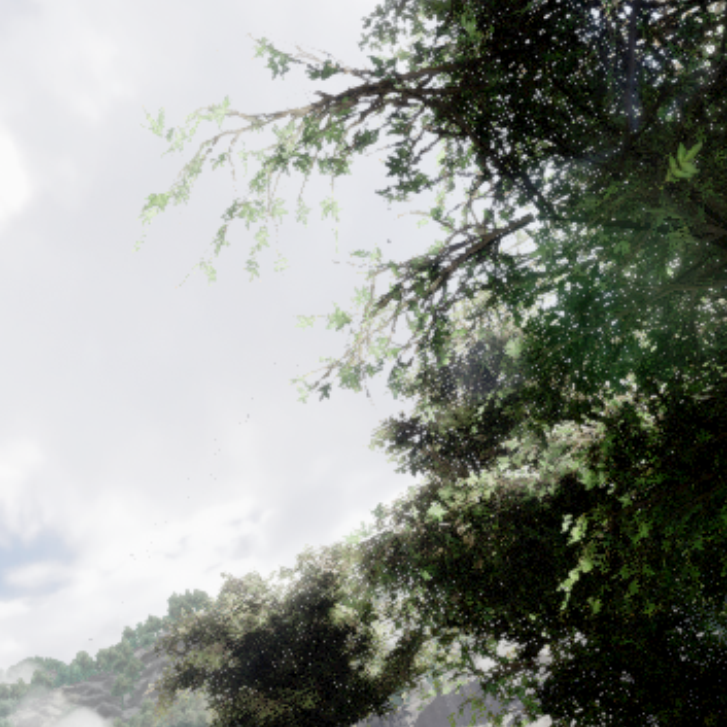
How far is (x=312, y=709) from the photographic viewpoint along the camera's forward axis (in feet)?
64.5

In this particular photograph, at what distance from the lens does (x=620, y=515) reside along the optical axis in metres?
2.39

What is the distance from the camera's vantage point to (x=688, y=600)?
4994mm

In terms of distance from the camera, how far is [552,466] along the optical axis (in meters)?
5.04

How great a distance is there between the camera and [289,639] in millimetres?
21283

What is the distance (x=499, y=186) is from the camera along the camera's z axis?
2358mm

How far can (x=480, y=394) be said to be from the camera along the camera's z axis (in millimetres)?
14162

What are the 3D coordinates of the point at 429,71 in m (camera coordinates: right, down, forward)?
(0.22, -0.89, 2.10)

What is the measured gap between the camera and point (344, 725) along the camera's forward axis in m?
18.8

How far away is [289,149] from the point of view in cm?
224
